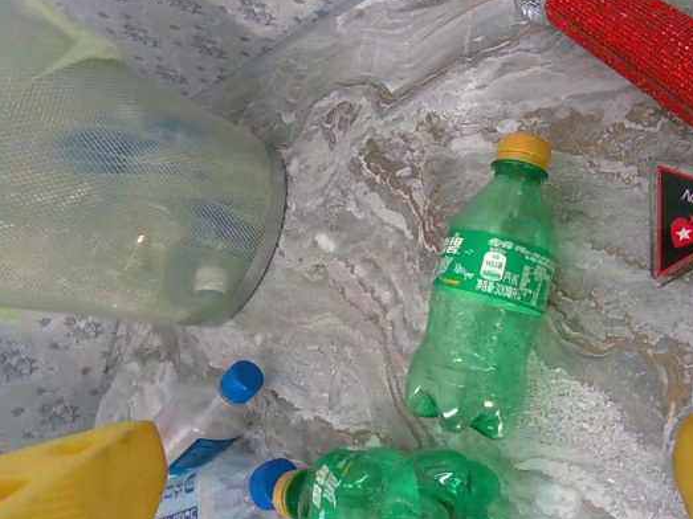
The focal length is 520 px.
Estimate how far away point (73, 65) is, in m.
0.37
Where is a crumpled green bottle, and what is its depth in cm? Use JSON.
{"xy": [388, 506], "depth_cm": 25.2}
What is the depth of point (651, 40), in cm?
24.9
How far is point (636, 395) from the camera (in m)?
0.25
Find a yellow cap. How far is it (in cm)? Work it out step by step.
Position in the image: (524, 150)
Edges: (498, 143), (550, 154)
Size in the image = √((550 - 498)² + (154 - 143)²) = 53 px
Actual size ≈ 2.9 cm
Distance from the camera = focal length × actual size / size in the image = 520 × 2.9 / 53 = 28.5 cm
